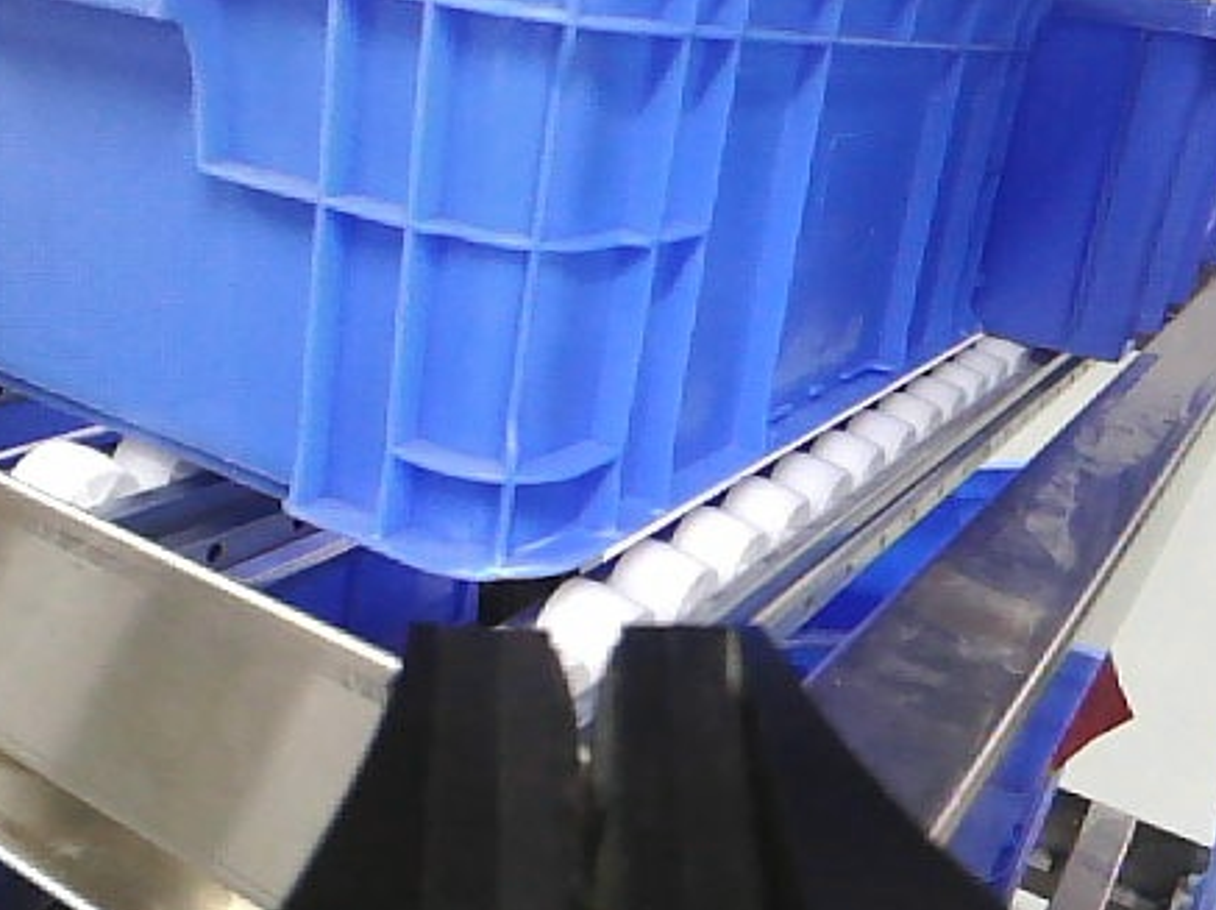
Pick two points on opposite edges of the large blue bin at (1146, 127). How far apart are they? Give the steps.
True span: about 16.9 cm
Edges: (1089, 355), (1178, 1)
Span in pixels = sqrt((1178 - 1089)^2 + (355 - 1)^2) = 365 px
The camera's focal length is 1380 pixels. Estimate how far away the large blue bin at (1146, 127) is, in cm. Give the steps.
Depth = focal length * true span / span in pixels = 1380 * 16.9 / 365 = 63.9 cm
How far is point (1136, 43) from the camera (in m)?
0.63
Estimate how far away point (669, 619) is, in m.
0.37
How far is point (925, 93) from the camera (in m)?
0.51
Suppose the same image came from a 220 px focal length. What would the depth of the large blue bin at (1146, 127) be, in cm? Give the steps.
Depth = focal length * true span / span in pixels = 220 * 16.9 / 365 = 10.2 cm
